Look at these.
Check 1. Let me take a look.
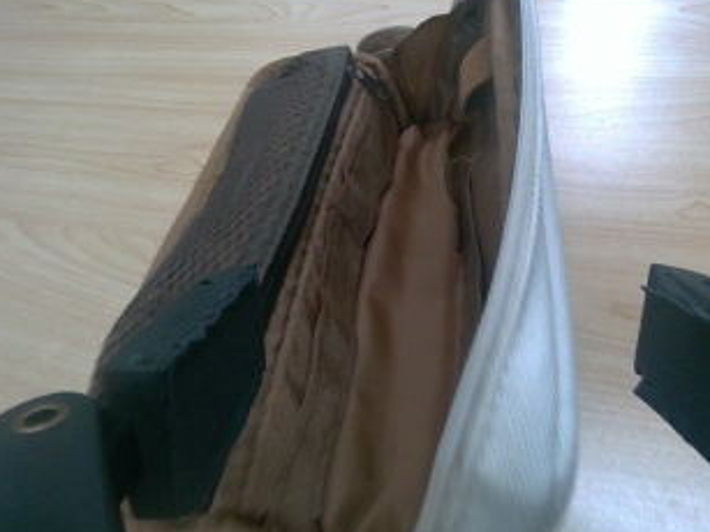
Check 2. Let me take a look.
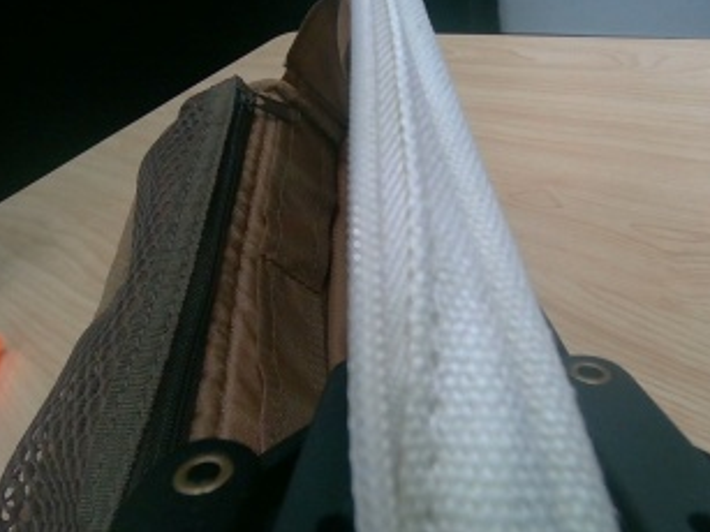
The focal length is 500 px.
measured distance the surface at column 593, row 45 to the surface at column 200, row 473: 44 centimeters
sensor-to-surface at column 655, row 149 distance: 27 centimeters
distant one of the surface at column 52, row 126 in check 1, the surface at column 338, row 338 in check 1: the surface at column 52, row 126 in check 1
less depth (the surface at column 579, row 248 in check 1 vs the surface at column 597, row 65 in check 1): the surface at column 579, row 248 in check 1
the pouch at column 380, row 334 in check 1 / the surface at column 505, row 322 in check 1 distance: 12 centimeters
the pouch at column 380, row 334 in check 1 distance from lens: 19 centimeters
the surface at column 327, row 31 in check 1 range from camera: 35 centimeters
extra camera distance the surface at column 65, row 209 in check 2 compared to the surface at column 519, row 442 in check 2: 39 centimeters
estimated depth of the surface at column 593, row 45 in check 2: 39 centimeters
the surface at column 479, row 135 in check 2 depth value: 34 centimeters
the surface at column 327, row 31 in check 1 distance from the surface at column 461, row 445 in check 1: 34 centimeters
